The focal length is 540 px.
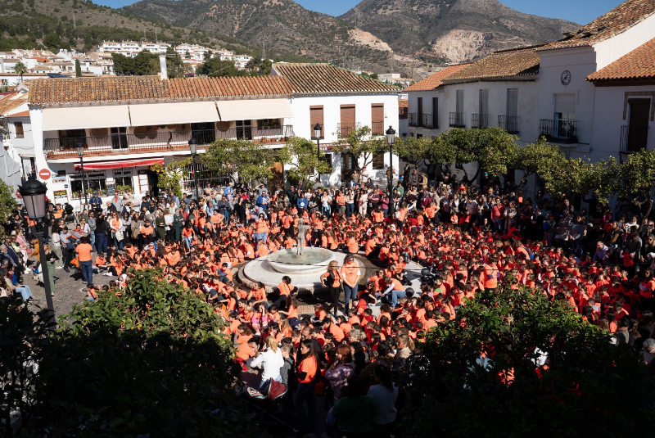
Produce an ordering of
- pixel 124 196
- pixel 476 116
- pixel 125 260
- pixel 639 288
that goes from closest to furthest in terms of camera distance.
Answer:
1. pixel 639 288
2. pixel 125 260
3. pixel 124 196
4. pixel 476 116

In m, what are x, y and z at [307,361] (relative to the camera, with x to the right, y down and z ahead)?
(-0.27, 1.95, 7.45)

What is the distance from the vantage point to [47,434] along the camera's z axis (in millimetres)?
3297

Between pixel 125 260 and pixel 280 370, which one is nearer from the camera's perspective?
pixel 280 370

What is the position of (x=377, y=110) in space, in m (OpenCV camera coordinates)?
(2.71, -5.95, 29.75)

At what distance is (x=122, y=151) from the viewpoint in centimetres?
2634

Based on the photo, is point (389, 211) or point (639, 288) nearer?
point (639, 288)

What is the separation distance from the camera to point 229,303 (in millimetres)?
11094

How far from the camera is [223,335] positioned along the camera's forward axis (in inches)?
223

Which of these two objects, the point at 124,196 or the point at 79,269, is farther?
the point at 124,196

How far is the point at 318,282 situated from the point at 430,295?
3.31 metres

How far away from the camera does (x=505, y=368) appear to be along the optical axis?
13.0ft

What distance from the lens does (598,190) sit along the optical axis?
559 inches

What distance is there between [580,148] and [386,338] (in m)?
16.0

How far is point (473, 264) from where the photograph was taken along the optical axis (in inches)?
473

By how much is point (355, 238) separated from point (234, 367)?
991cm

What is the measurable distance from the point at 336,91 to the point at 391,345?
74.0ft

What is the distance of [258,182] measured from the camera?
86.8 feet

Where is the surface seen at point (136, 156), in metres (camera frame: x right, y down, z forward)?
(-9.24, -3.01, 26.31)

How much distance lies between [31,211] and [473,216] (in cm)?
1315

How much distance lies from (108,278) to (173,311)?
34.1ft

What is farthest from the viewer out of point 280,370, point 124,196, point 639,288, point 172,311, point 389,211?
point 124,196

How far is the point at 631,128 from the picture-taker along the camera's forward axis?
61.7ft
